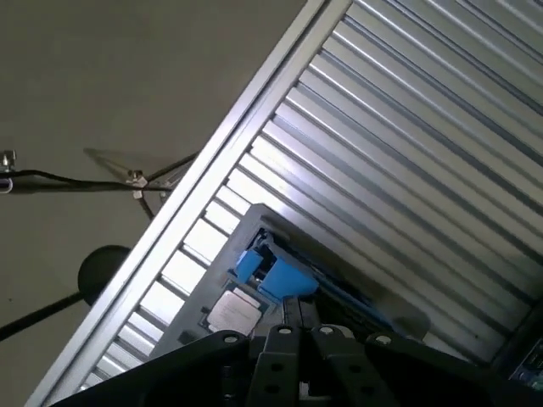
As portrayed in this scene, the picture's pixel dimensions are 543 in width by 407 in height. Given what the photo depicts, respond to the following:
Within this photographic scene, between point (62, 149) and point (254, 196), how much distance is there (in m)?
1.119

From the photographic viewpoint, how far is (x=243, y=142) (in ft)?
1.093

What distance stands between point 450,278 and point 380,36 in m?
0.253

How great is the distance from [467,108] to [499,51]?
6.5 cm

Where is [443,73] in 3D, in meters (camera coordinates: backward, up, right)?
(-0.329, 0.132, 0.170)

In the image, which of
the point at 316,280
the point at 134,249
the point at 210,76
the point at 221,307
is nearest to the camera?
the point at 316,280

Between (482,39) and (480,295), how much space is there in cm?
25.7

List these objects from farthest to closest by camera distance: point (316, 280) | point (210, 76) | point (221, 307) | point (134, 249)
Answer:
1. point (210, 76)
2. point (134, 249)
3. point (221, 307)
4. point (316, 280)

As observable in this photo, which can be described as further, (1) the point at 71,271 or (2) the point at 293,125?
(1) the point at 71,271

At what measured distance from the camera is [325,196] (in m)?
0.334

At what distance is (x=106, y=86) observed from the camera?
45.58 inches

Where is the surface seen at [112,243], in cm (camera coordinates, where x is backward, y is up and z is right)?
(-119.2, -13.8, -58.0)

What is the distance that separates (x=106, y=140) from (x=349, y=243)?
1.095 metres

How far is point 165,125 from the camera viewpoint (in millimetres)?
1160

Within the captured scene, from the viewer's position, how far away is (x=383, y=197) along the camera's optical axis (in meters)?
0.334

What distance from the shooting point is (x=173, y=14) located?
1.151m

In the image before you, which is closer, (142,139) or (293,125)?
(293,125)

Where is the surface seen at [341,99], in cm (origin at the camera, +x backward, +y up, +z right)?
(-33.1, 10.6, 6.8)

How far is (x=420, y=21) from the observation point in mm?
328

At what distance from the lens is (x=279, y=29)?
1150 mm

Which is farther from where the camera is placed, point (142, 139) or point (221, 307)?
point (142, 139)

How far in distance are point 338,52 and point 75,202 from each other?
45.71 inches

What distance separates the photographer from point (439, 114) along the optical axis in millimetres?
330
